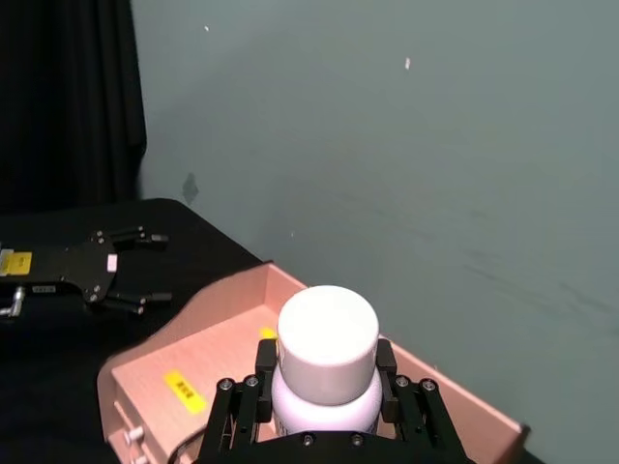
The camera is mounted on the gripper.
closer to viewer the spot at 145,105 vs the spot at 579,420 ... spot at 579,420
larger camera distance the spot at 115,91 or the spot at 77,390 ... spot at 115,91
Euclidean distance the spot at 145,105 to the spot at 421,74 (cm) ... 74.0
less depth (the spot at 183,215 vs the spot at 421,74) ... spot at 421,74
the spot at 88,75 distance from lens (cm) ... 84.4
